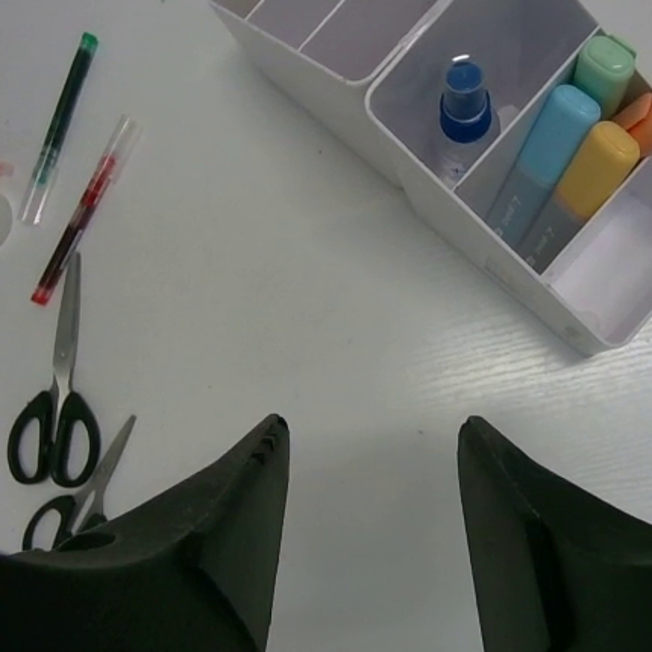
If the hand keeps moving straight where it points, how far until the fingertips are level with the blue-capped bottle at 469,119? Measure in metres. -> Approximately 0.16 metres.
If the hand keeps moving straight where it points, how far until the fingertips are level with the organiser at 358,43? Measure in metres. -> Approximately 0.21 metres.
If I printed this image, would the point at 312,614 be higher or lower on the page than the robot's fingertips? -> The point at 312,614 is lower in the image.
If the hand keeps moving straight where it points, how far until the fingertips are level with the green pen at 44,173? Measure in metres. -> Approximately 0.28 metres.
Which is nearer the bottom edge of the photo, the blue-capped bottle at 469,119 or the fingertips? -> The fingertips are closer to the bottom edge than the blue-capped bottle at 469,119.
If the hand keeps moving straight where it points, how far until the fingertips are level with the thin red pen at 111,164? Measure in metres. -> Approximately 0.28 metres.
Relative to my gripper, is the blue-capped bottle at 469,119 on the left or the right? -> Right, I think.
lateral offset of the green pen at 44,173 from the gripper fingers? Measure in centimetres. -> For the green pen at 44,173: 23 centimetres to the left.
